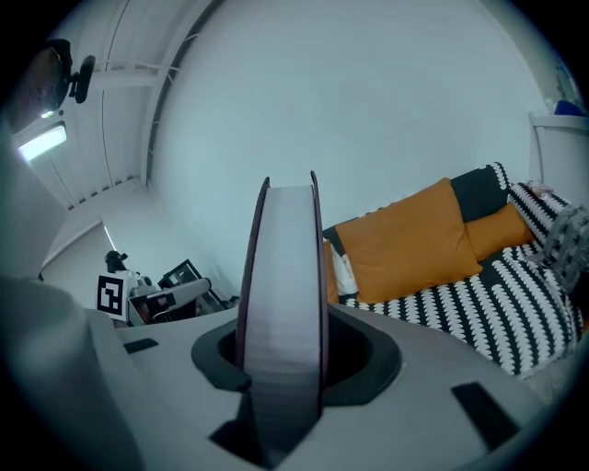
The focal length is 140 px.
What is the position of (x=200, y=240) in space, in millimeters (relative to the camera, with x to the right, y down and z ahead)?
(-1371, 90, 1771)

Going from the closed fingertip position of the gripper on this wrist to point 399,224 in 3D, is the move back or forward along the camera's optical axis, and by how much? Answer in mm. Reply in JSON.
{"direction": "forward", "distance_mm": 353}

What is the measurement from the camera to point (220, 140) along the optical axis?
0.85 m

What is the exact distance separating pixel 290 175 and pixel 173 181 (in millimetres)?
1732

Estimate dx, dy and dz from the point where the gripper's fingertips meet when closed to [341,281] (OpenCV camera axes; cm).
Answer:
(23.5, 17.8, 54.1)

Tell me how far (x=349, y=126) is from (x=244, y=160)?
26.84 inches

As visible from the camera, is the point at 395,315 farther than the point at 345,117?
No

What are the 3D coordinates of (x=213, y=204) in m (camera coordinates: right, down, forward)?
(-0.809, -0.291, 1.232)

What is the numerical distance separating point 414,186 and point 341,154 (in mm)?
376

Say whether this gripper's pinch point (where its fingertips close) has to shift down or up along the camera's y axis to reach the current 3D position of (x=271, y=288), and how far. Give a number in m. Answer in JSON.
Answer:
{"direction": "up", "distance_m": 0.027}

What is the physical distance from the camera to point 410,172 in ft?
1.61

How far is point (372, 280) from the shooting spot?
50.8 centimetres

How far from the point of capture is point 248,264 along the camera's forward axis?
0.228ft

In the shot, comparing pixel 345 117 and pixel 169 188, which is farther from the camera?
pixel 169 188

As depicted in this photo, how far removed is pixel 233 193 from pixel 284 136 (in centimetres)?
61.6

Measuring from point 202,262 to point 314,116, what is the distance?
8.517 feet

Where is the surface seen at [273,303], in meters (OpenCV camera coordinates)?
(-0.010, 0.032, 0.060)

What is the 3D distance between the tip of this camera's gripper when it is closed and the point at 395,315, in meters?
0.54

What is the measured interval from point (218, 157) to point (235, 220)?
545 mm

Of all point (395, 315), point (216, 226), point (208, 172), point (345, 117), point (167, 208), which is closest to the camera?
point (395, 315)

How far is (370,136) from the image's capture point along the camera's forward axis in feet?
1.65

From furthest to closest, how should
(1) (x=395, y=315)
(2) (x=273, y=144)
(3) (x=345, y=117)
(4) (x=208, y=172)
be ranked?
(4) (x=208, y=172), (2) (x=273, y=144), (3) (x=345, y=117), (1) (x=395, y=315)

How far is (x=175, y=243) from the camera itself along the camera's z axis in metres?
1.93

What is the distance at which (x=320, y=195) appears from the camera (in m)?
0.75

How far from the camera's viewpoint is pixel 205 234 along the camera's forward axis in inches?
62.53

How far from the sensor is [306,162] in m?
0.69
